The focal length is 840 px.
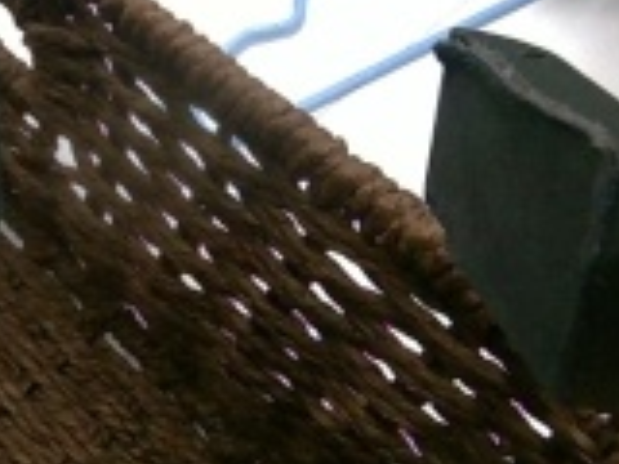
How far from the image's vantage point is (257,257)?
0.170 m

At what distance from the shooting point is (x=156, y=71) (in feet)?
0.538

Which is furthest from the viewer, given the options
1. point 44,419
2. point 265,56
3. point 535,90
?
point 265,56

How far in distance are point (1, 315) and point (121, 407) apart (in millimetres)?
44

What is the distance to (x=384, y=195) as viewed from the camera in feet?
0.461

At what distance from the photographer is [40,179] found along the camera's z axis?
0.703 feet

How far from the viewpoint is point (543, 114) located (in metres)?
0.092

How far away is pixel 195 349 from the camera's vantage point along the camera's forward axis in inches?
8.17

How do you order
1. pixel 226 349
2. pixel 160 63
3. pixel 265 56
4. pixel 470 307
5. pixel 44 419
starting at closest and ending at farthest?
1. pixel 470 307
2. pixel 160 63
3. pixel 226 349
4. pixel 44 419
5. pixel 265 56

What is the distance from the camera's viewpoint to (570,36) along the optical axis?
1.173 ft

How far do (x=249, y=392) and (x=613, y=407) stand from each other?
11.6 cm

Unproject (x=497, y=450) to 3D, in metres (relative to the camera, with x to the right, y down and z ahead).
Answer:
(0.030, 0.036, 0.151)

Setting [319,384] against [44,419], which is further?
[44,419]

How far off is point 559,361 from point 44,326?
0.176m

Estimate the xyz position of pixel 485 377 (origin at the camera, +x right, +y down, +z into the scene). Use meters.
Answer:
(0.027, 0.023, 0.145)

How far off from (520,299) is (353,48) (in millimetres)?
245

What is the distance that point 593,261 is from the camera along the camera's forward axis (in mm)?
86

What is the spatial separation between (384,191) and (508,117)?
0.044m

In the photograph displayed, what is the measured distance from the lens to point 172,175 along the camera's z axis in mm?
179

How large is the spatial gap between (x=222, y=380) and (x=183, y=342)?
0.014m

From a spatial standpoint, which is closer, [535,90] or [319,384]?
[535,90]

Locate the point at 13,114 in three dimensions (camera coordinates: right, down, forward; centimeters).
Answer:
(-7.9, -3.1, 21.3)

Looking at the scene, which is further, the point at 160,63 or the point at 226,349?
the point at 226,349
